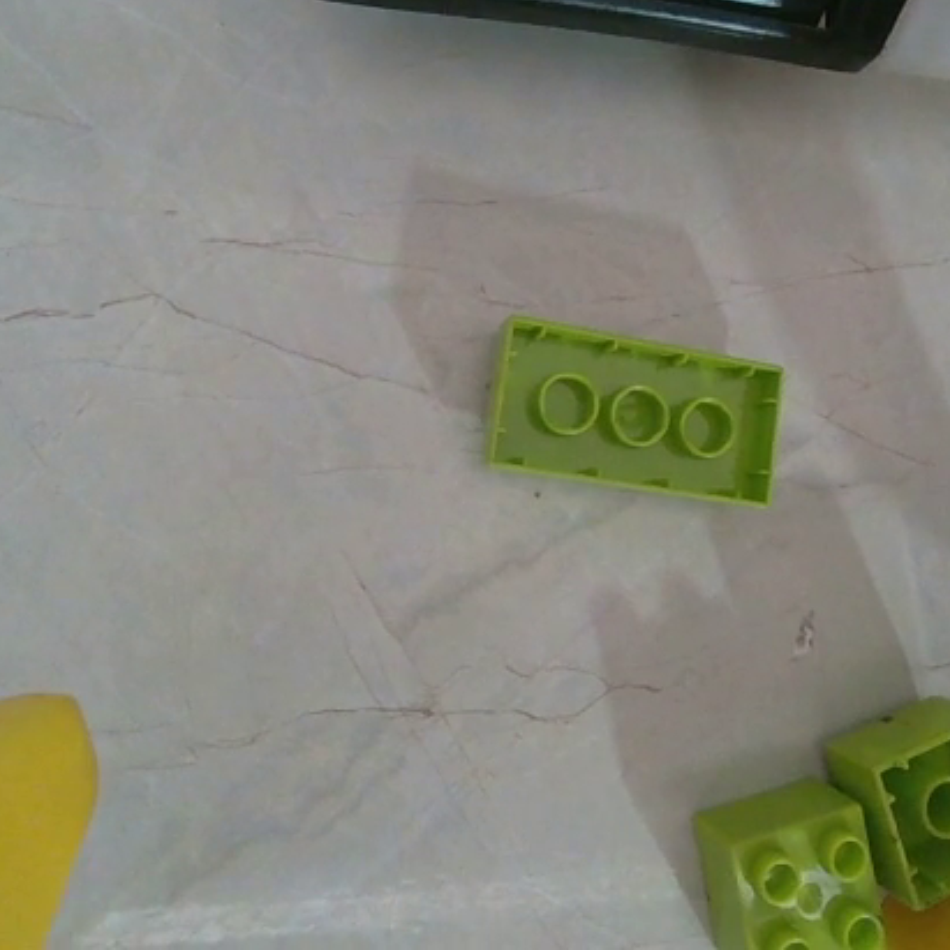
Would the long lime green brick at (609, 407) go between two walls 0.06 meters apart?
yes
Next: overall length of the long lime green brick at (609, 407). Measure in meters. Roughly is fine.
0.06 meters
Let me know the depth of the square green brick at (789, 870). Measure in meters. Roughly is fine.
0.19 meters
